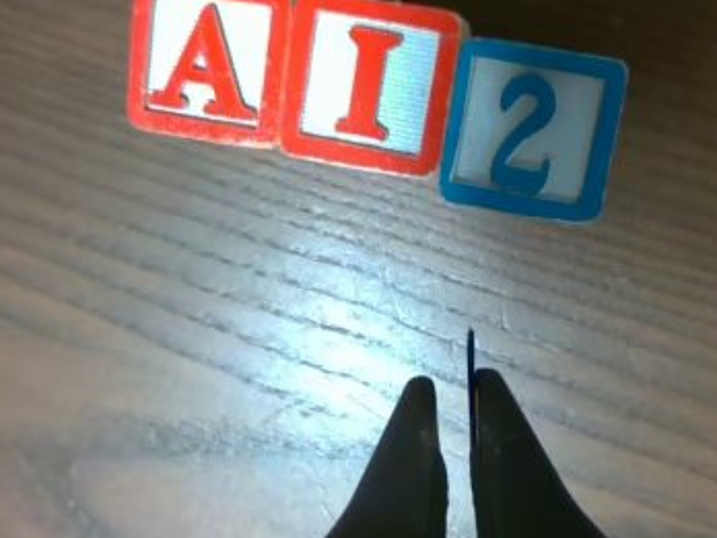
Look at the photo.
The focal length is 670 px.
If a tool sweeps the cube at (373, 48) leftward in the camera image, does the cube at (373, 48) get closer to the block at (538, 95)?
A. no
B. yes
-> A
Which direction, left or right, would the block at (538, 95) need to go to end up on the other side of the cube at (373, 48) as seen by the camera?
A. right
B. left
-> B
